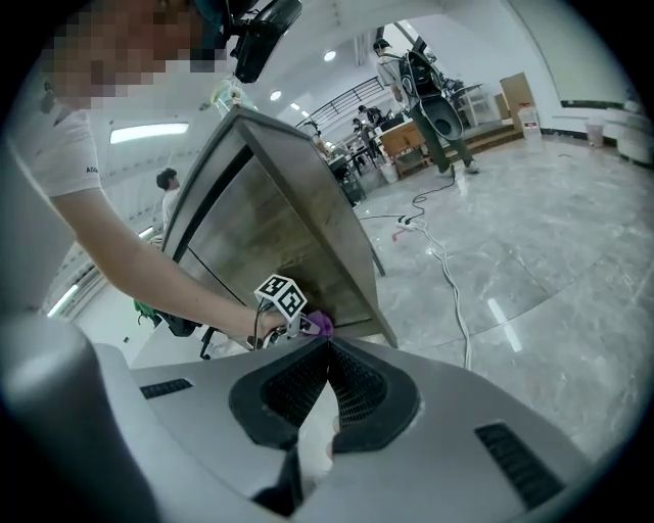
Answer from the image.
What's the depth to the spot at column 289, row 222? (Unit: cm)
27.8 cm
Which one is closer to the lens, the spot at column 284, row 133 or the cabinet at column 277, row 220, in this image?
The cabinet at column 277, row 220
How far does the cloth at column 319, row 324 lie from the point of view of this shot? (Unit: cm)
39.9 cm
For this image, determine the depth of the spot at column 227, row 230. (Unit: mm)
314 mm
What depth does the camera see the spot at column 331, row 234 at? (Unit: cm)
32.1 cm
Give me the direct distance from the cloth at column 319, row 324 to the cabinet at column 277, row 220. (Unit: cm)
28.5 cm
